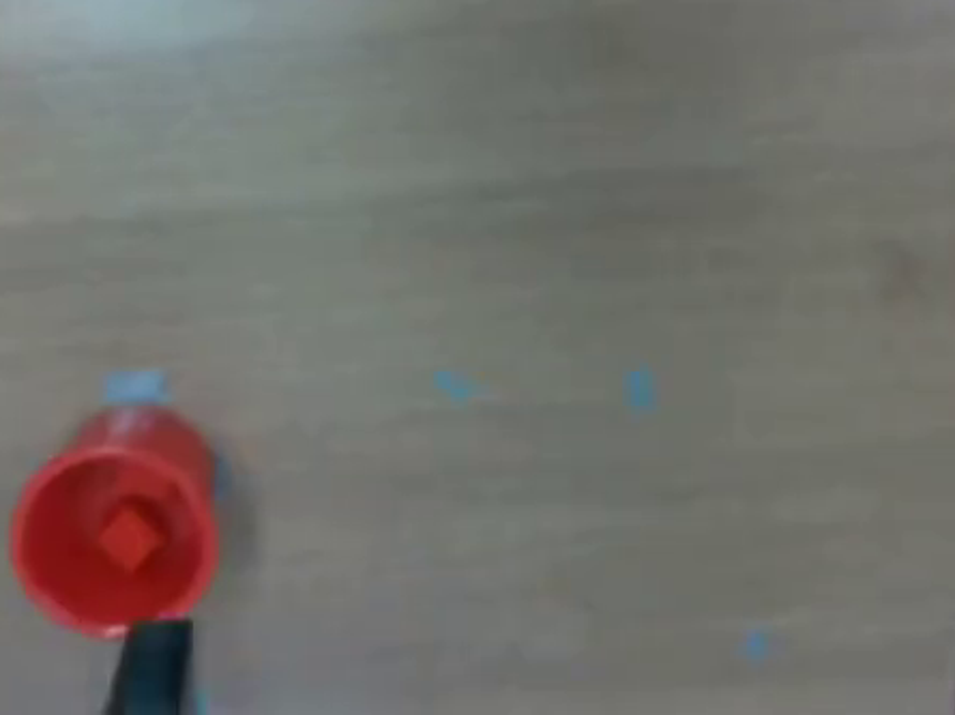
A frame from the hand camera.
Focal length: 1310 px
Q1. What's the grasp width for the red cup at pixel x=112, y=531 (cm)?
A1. 9.3 cm

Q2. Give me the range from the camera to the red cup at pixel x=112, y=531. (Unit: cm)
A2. 64.8 cm

